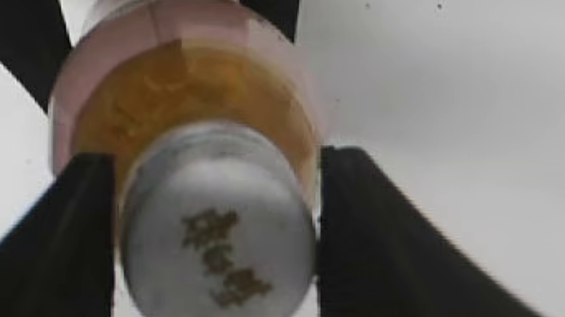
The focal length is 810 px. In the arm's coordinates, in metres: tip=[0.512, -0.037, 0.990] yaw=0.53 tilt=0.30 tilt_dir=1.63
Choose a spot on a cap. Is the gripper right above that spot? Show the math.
Cap: at (218, 236)
Where the gripper would land: (219, 212)
Offset right in the picture ≈ -0.001 m
Offset up in the picture ≈ -0.001 m
Picture right, in the arm's axes = (cos(yaw), sin(yaw)) = (cos(0.53), sin(0.53)) = (0.863, 0.506)
Picture up, in the arm's axes = (-sin(yaw), cos(yaw)) = (-0.506, 0.863)
Move = offset right × picture right + offset up × picture up = -0.001 × (0.863, 0.506) + (-0.001) × (-0.506, 0.863) = (0.000, -0.001) m
Goal = tip + move = (0.512, -0.037) + (0.000, -0.001) = (0.512, -0.038) m
Length of the move = √(0.000² + (-0.001)²) = 0.001 m
Lined up (within 0.02 m)? 0.001 < 0.02, so yes
